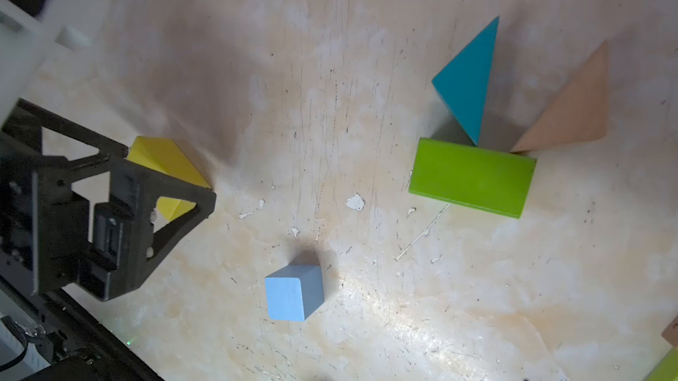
Suppose the green brick at x=478, y=178 leans over sideways onto the light blue cube at x=293, y=286. Which side of the green brick at x=478, y=178 should be propped, left or right, camera's view? left
Taking horizontal pixel position as a number rising toward the right, does the green brick at x=478, y=178 score higher than the light blue cube at x=293, y=286? yes
